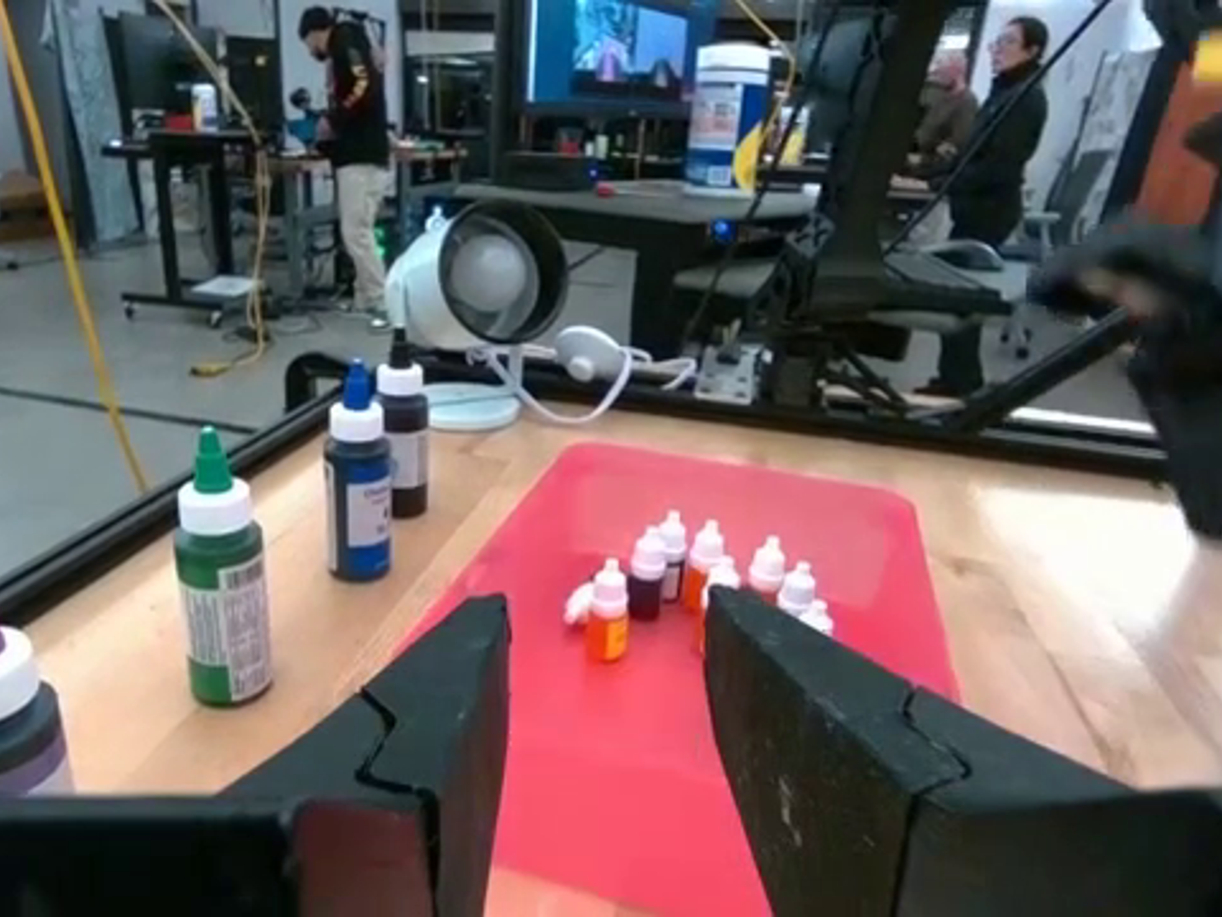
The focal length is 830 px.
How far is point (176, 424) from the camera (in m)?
2.807
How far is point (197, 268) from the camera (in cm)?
412.8
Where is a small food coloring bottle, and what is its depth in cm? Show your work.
Position in the image: (609, 602)
Edge pixels: (607, 561), (607, 661)
Size in pixels = 661 - 561 = 100 px
Actual size: about 4.6 cm
Depth = focal length * actual size / size in pixels = 830 * 4.6 / 100 = 38.2 cm
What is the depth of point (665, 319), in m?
1.104
